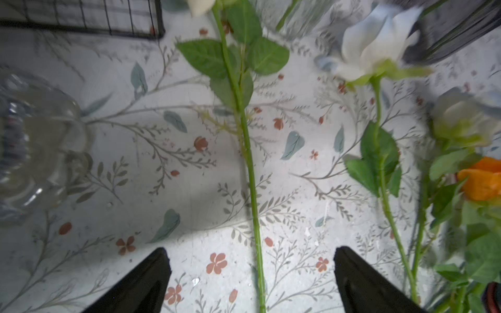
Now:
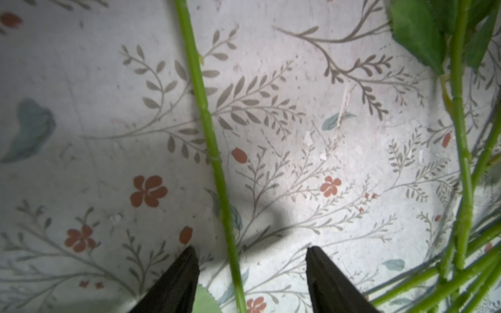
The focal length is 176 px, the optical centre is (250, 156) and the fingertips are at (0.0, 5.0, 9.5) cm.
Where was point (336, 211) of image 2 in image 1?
[327, 283]
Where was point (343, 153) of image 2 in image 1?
[328, 241]
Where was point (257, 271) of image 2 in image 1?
out of view
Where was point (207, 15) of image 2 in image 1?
[258, 168]
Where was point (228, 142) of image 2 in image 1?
[263, 233]
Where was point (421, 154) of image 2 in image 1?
[377, 243]
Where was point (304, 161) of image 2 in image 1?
[305, 246]
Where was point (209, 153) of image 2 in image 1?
[254, 239]
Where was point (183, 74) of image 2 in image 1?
[244, 196]
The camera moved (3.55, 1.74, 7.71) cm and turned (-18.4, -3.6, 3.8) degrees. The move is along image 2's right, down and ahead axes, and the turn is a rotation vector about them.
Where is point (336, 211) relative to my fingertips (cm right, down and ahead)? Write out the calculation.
Match in image 1: (327, 283)
Lens distortion: small
Without the rotation = (327, 283) rotated by (18.4, 3.6, -3.8) degrees = (333, 209)
Parallax in x = 333 - 336 = -3 px, too small to triangulate
Depth ≈ 11.4 cm
Right of the camera ≈ 5.6 cm
Down from the camera ≈ 3.4 cm
Offset = (right, down, depth) - fingertips = (5.6, 3.4, 11.4) - (0.0, 5.0, 9.5) = (5.6, -1.6, 1.9) cm
Between the fingers? no
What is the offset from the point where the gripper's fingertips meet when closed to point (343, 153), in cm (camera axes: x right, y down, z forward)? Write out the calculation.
Match in image 1: (328, 241)
Lens distortion: small, but non-square pixels can throw off triangulation
Depth ≈ 10.8 cm
Right of the camera = (x - centre x) × depth / focal length = (343 - 250) × 10.8 / 176 = 5.7 cm
Down from the camera = (y - centre y) × depth / focal length = (153 - 156) × 10.8 / 176 = -0.2 cm
Offset = (right, down, depth) - fingertips = (5.7, -0.2, 10.8) - (0.0, 5.0, 9.5) = (5.7, -5.2, 1.3) cm
Between the fingers? no
